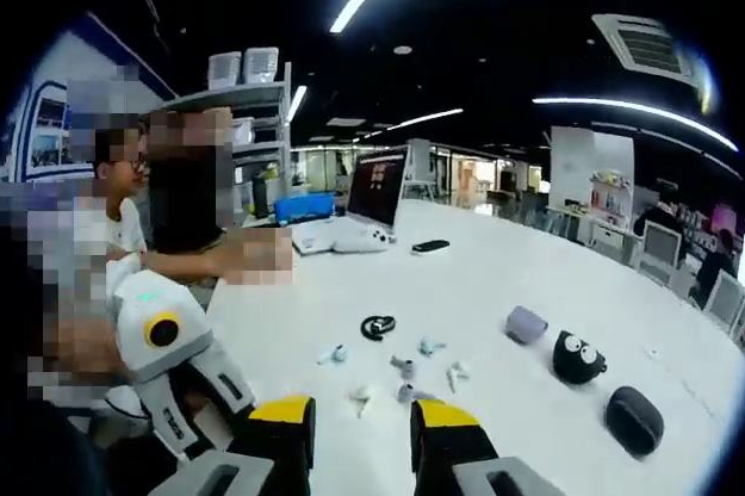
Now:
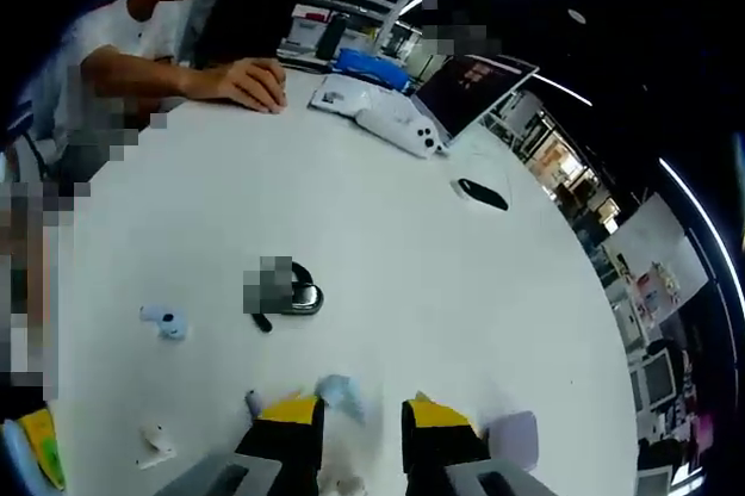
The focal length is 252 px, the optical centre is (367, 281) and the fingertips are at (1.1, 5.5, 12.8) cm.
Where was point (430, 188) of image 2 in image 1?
[402, 262]
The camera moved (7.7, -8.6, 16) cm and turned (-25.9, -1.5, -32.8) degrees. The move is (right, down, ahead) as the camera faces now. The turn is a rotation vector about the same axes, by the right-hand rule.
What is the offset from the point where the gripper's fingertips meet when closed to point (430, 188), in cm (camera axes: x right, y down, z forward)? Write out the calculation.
In image 1: (402, 262)
Lens distortion: too large to triangulate
Estimated depth ≈ 30.2 cm
Right of the camera ≈ 8.1 cm
Down from the camera ≈ -11.9 cm
Offset = (right, down, depth) - fingertips = (8.1, -11.9, 30.2) - (1.1, 5.5, 12.8) = (7.0, -17.4, 17.4) cm
Would closing now pinch that exact spot? no
